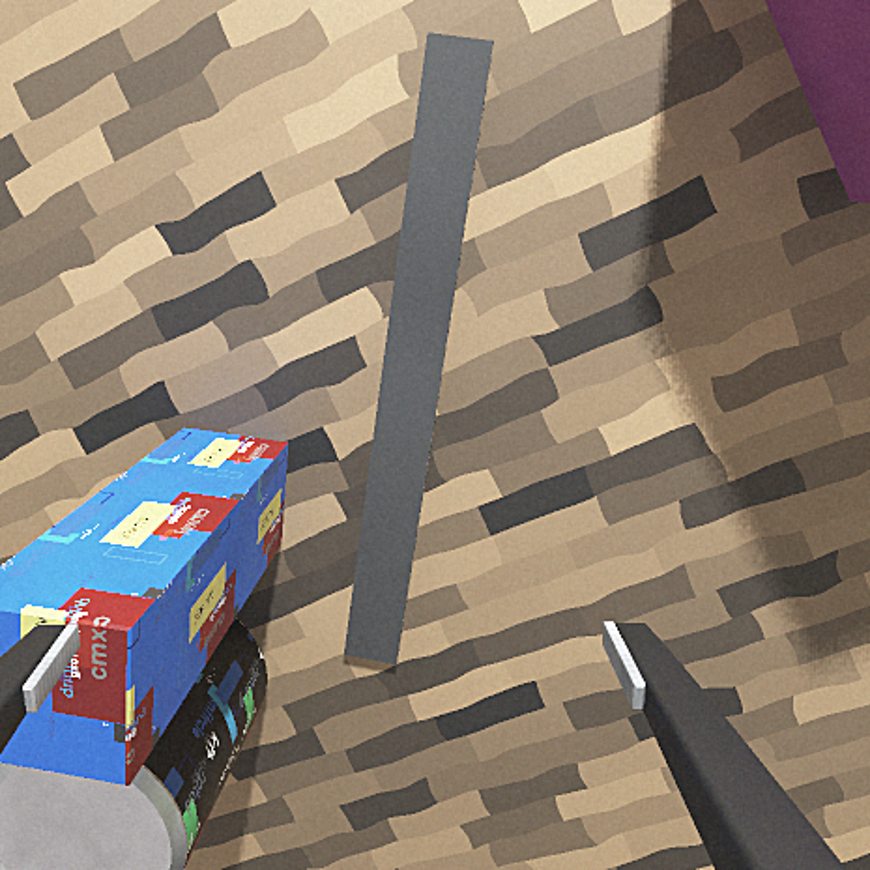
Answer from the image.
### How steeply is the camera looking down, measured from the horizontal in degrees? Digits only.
73

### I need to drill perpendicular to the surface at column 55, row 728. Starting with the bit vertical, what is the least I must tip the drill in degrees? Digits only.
0

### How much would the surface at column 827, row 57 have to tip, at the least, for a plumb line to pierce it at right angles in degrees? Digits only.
90

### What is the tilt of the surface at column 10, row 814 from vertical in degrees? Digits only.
90

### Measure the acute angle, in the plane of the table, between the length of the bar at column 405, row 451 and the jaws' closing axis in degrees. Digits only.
82

